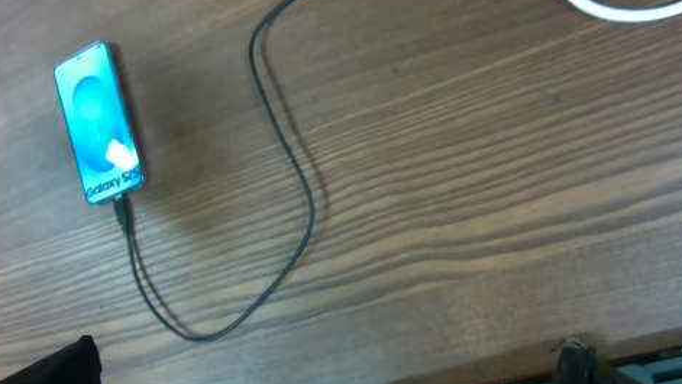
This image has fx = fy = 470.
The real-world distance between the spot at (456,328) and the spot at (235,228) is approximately 200 millimeters.
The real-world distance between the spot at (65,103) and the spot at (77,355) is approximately 440 millimeters.
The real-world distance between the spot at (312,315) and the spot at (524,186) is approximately 195 millimeters.
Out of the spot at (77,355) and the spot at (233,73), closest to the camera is the spot at (77,355).
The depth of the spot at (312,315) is 387 millimeters.
